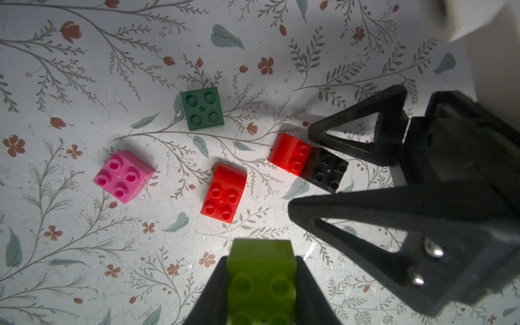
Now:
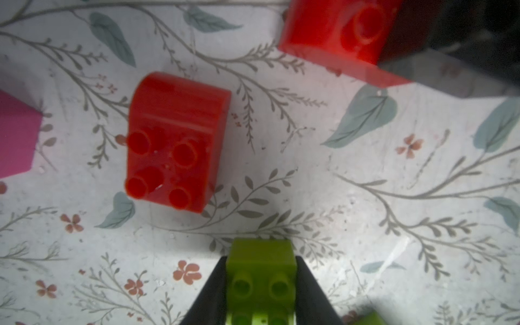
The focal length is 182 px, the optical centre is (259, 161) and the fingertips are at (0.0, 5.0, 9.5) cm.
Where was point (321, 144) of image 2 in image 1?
[280, 197]
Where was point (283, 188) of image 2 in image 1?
[263, 216]
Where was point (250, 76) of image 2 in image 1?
[255, 168]
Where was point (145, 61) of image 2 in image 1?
[213, 156]
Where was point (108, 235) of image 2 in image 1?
[167, 236]
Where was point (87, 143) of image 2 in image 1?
[173, 186]
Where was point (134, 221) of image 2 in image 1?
[186, 228]
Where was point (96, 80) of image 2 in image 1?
[188, 160]
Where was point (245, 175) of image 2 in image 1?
[247, 208]
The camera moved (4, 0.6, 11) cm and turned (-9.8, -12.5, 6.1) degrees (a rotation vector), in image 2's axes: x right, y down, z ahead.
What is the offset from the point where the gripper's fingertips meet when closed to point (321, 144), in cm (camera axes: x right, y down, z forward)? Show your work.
Same point in image 1: (280, 197)
Lens distortion: small, but non-square pixels can throw off triangulation
Depth by eye ≈ 8.4 cm
Right of the camera = (x - centre x) * depth / focal length = (321 - 259) * 8.4 / 182 = 2.9 cm
Down from the camera = (y - centre y) * depth / focal length = (144 - 161) * 8.4 / 182 = -0.8 cm
Offset = (right, down, depth) - fingertips = (2.9, -0.8, 8.4) - (0.0, 5.0, 9.5) = (2.9, -5.8, -1.1) cm
Between the fingers? no
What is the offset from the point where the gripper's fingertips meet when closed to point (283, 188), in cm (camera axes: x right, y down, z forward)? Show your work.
Same point in image 1: (263, 216)
Lens distortion: small
Without the rotation = (263, 216) rotated by (9.8, 12.5, -6.1) degrees = (307, 182)
Shift in x = 307 - 283 = 24 px
Pixels from centre = 307 - 259 = 48 px
Depth = (focal length * move right - pixels from centre * move ahead) / shift = (182 * 4 - 48 * 11) / 24 = (728 - 528) / 24 = 200 / 24 = 8.3 cm
Right of the camera = (x - centre x) * depth / focal length = (283 - 259) * 8.3 / 182 = 1.1 cm
Down from the camera = (y - centre y) * depth / focal length = (188 - 161) * 8.3 / 182 = 1.2 cm
Offset = (right, down, depth) - fingertips = (1.1, 1.2, 8.3) - (0.0, 5.0, 9.5) = (1.1, -3.8, -1.2) cm
Between the fingers? no
